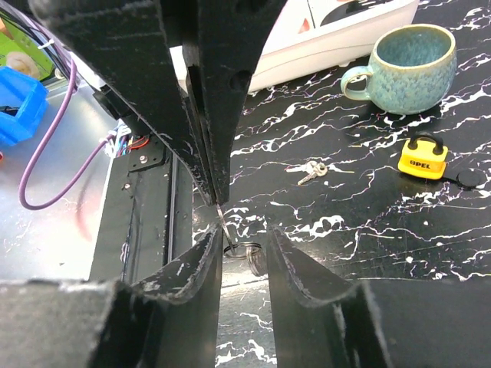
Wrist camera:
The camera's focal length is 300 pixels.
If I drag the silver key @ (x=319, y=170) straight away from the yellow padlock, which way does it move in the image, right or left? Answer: left
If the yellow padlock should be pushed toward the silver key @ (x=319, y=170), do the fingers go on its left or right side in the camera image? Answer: right
